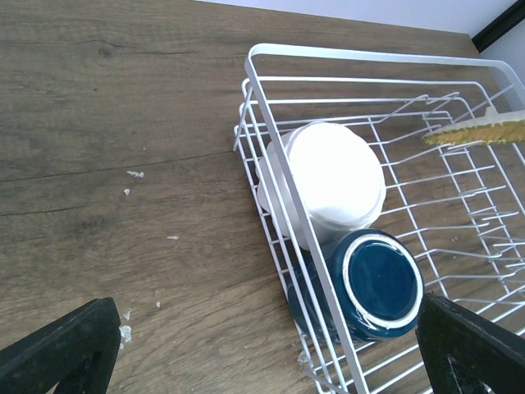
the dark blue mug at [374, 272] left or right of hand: right
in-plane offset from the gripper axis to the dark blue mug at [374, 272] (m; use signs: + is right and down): [0.082, 0.081]
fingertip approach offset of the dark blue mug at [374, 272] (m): 0.126
